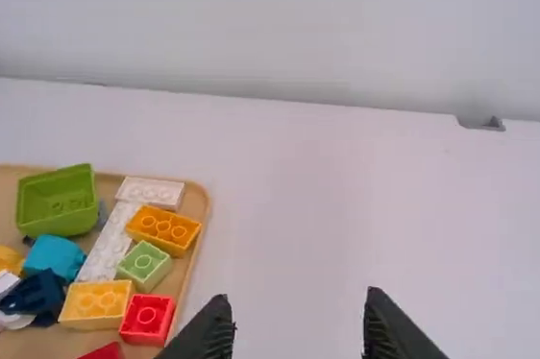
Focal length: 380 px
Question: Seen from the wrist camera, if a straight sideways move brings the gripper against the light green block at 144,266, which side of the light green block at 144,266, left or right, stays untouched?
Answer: left

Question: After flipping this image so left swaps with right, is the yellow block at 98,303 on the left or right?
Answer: right

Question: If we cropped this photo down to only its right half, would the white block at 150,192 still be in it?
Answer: no

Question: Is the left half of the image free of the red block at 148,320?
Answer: no

